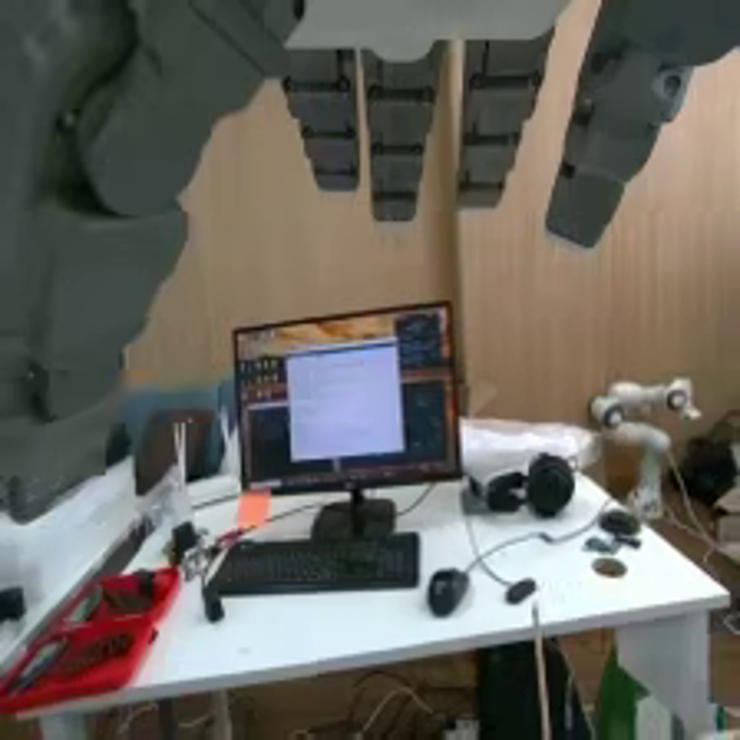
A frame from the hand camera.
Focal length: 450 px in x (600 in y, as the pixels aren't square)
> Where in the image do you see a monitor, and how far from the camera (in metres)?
column 348, row 404, 1.06 metres
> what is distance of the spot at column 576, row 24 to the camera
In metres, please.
That's 2.46 metres.
